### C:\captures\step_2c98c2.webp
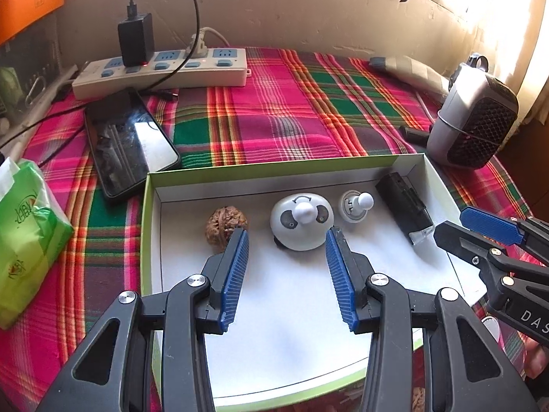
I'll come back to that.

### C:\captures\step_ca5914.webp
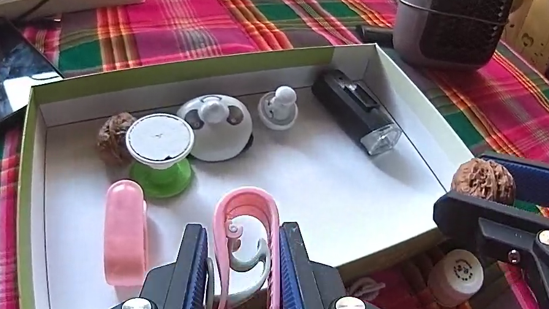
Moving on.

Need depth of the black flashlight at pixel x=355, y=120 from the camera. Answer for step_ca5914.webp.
Roughly 23.4 cm.
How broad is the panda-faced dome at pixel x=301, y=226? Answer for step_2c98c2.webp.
I'd estimate 4.5 cm.
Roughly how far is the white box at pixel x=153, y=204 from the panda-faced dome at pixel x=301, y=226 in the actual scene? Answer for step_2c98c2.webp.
10.2 cm or so.
